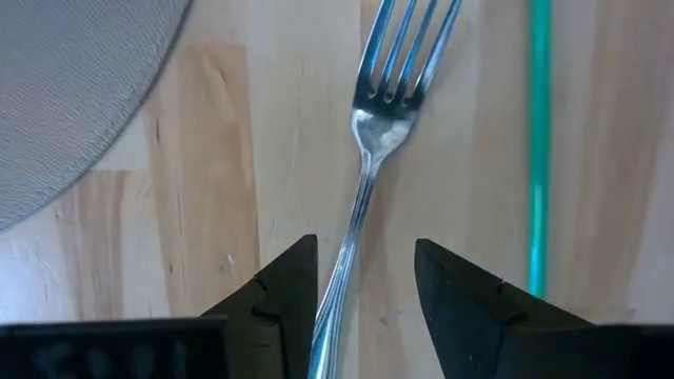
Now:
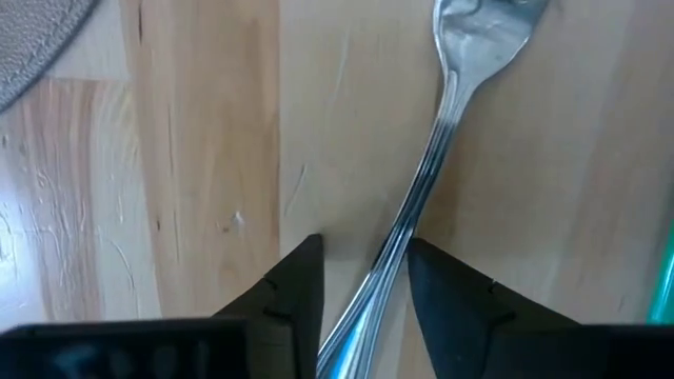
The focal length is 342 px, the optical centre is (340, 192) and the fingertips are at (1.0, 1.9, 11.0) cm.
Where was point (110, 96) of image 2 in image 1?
[135, 180]
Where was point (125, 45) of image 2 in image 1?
[147, 146]
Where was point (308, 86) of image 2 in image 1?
[273, 166]
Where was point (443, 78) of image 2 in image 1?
[361, 155]
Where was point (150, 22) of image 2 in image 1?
[164, 131]
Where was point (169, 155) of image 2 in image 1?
[177, 218]
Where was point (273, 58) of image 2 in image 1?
[248, 148]
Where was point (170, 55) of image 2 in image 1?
[177, 151]
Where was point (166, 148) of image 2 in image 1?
[176, 214]
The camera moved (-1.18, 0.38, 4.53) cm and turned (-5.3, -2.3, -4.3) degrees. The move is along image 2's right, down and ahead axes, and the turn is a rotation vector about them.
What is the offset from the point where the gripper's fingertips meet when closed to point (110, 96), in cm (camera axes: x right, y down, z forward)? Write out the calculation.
Same point in image 1: (135, 180)
Lens distortion: small
Corrected for the turn = (135, 180) rotated by (5.3, 2.3, 4.3) degrees = (154, 134)
Disparity in x = 154 - 110 = 44 px
Pixels from centre = 154 - 340 = -186 px
Depth = (focal length × move right - pixels from centre × move ahead) / disparity = (342 × (-1.18) - (-186) × 4.53) / 44 = (-403.56 - (-842.58)) / 44 = 439.02 / 44 = 10.0 cm
Right of the camera = (x - centre x) × depth / focal length = (110 - 340) × 10.0 / 342 = -6.7 cm
Down from the camera = (y - centre y) × depth / focal length = (96 - 192) × 10.0 / 342 = -2.8 cm
From the fingertips = (right, down, depth) - fingertips = (-6.7, -2.8, 10.0) - (1.0, 1.9, 11.0) = (-7.7, -4.7, -1.0) cm
Between the fingers? no
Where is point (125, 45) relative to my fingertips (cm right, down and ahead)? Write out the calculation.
Same point in image 1: (147, 146)
Lens distortion: small
Corrected for the turn = (147, 146) rotated by (5.3, 2.3, 4.3) degrees = (166, 101)
Disparity in y = 101 - 45 = 56 px
Pixels from centre = 101 - 192 = -91 px
Depth = (focal length × move down - pixels from centre × move ahead) / disparity = (342 × 0.38 - (-91) × 4.53) / 56 = (129.96 - (-412.23)) / 56 = 542.19 / 56 = 9.7 cm
Right of the camera = (x - centre x) × depth / focal length = (125 - 340) × 9.7 / 342 = -6.1 cm
Down from the camera = (y - centre y) × depth / focal length = (45 - 192) × 9.7 / 342 = -4.2 cm
From the fingertips = (right, down, depth) - fingertips = (-6.1, -4.2, 9.7) - (1.0, 1.9, 11.0) = (-7.1, -6.1, -1.3) cm
Between the fingers? no
